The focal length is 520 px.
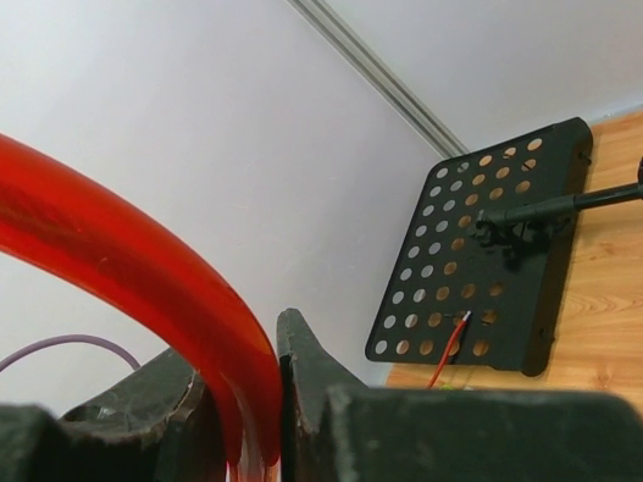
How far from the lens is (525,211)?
686 mm

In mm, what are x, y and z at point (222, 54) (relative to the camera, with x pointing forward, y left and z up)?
(800, 153, 287)

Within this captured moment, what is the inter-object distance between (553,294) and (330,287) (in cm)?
33.2

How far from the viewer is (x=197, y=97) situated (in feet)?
2.517

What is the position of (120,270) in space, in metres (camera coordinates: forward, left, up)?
(0.064, 0.025, -0.004)

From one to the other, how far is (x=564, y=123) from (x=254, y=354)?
2.713 ft

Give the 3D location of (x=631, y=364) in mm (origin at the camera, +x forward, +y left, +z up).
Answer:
(561, -317, -127)

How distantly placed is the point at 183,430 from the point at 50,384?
2.114 ft

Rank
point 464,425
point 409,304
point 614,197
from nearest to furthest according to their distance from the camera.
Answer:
1. point 464,425
2. point 614,197
3. point 409,304

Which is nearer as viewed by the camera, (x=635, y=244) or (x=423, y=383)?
(x=635, y=244)

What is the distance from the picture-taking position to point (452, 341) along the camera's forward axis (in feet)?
2.271

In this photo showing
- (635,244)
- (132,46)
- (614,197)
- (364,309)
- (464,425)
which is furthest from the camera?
(364,309)

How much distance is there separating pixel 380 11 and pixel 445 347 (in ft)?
1.754

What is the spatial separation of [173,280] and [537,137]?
0.848 meters

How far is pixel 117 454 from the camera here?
0.145 feet

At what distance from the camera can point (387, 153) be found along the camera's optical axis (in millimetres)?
959

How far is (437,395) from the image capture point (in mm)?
36

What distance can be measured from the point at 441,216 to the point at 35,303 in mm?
617

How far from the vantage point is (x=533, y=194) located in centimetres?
75.6

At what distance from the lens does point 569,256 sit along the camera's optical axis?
70.3 cm

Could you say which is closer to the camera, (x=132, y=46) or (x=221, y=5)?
(x=132, y=46)

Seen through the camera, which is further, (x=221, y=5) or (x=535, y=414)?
(x=221, y=5)

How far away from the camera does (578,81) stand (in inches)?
31.88
